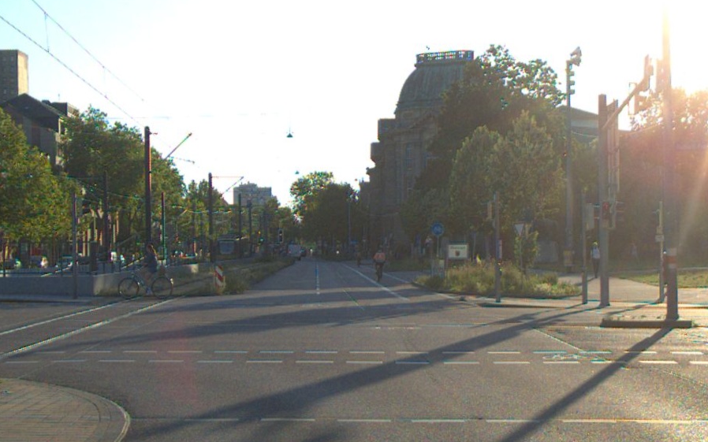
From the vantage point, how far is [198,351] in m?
20.0

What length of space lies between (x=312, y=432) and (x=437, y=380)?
15.3ft

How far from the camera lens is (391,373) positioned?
53.3 feet

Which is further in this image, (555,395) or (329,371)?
(329,371)

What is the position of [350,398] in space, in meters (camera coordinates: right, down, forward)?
(-0.03, 1.80, 13.50)

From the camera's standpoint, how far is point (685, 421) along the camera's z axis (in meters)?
11.7

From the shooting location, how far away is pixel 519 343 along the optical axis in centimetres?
2154

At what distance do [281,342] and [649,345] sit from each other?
618 cm

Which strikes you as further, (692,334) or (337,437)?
(692,334)

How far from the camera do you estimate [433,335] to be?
23.7 metres

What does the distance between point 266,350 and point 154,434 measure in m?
9.24

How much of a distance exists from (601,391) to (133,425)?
214 inches

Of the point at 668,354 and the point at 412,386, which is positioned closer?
the point at 412,386

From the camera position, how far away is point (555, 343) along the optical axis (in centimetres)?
2162

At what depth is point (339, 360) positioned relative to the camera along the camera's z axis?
18.4 m

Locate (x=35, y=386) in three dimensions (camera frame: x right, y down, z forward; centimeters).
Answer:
(-367, 182, 1468)

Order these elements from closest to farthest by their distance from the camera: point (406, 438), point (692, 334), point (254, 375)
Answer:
point (406, 438) < point (254, 375) < point (692, 334)

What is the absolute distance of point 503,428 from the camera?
11230 millimetres

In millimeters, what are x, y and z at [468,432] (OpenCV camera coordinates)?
(1003, 1754, 11060)

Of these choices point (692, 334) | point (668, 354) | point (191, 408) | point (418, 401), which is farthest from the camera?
point (692, 334)

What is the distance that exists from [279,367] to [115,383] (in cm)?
278

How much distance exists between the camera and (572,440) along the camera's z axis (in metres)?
10.5

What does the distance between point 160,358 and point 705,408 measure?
8439 mm
